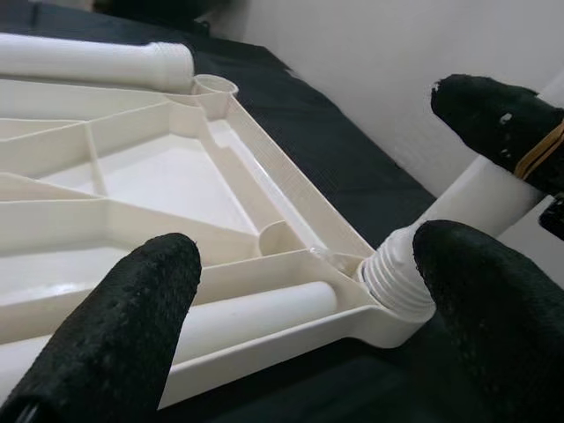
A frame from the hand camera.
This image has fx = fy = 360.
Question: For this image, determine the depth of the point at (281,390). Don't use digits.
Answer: Nineteen centimetres.

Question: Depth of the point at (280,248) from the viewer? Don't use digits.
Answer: Twenty-six centimetres.

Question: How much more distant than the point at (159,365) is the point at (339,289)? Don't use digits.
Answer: Sixteen centimetres.

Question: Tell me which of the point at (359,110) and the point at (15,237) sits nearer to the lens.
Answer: The point at (15,237).

